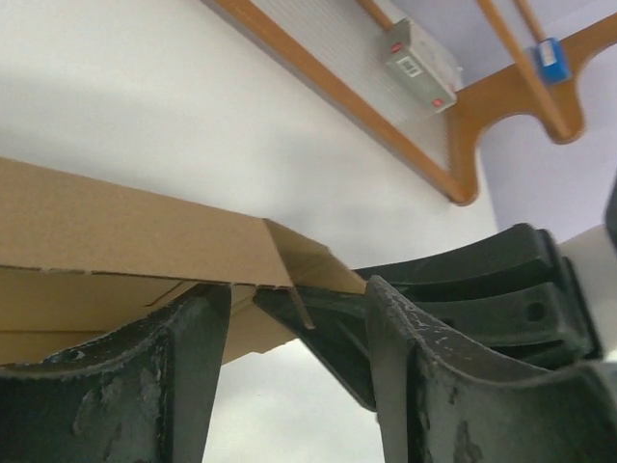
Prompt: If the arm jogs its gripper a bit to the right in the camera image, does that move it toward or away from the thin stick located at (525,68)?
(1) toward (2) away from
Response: 1

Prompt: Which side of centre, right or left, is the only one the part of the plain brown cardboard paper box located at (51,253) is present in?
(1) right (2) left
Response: 2

